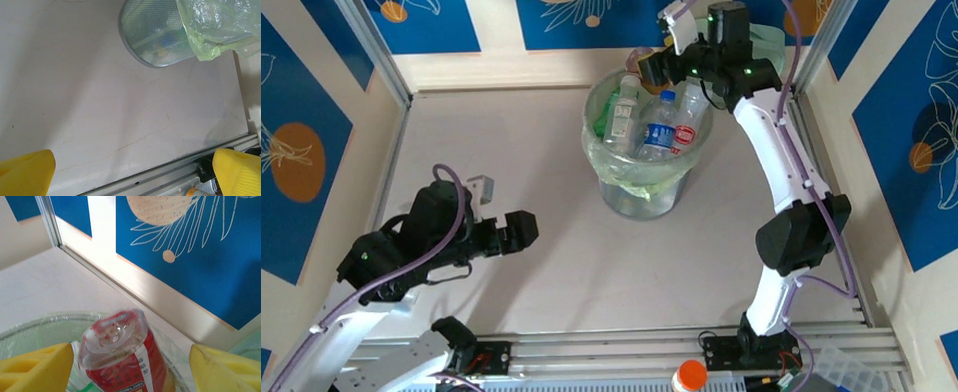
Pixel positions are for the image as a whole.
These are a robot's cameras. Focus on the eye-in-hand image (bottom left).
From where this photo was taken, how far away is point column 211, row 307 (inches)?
15.6 in.
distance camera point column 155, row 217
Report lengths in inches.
14.4 in.
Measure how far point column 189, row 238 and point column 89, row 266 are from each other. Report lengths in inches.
18.3 in.
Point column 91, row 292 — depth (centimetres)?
59.4 cm.
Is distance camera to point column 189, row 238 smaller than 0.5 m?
Yes.
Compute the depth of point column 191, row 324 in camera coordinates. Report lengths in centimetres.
47.8 cm.
